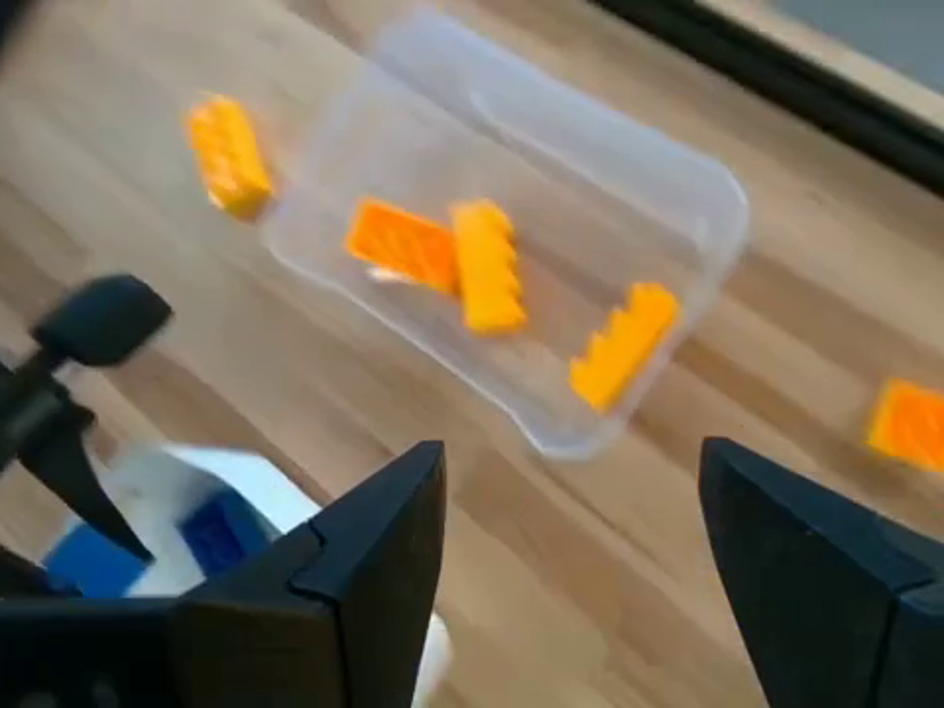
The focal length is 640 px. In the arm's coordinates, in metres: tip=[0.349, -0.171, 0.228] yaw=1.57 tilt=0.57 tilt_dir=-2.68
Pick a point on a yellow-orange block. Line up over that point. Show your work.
Yellow-orange block: at (921, 425)
Spot straight below the gripper: (657, 454)
Offset right in the picture ≈ 0.118 m
Offset up in the picture ≈ 0.013 m
Picture right, in the arm's axes = (cos(yaw), sin(yaw)) = (cos(1.57), sin(1.57)) = (0.001, 1.000)
Picture up, in the arm's axes = (-sin(yaw), cos(yaw)) = (-1.000, 0.001)
Move = offset right × picture right + offset up × picture up = 0.118 × (0.001, 1.000) + 0.013 × (-1.000, 0.001) = (-0.013, 0.118) m
Goal = tip + move = (0.349, -0.171) + (-0.013, 0.118) = (0.336, -0.053) m
Length of the move = √((-0.013)² + 0.118²) = 0.119 m
Lined up already (within 0.02 m)? 0.119 ≥ 0.02, so no
